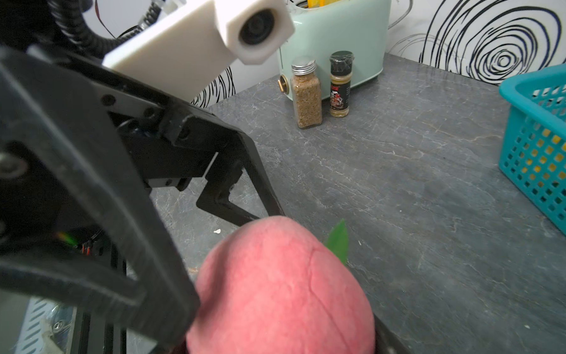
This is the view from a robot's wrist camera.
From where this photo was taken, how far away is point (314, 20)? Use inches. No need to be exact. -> 14
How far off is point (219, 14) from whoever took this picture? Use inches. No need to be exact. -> 3
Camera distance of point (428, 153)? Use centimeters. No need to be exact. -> 34
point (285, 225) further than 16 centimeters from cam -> nope
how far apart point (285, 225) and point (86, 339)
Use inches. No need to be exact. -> 13
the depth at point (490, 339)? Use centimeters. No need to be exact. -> 19
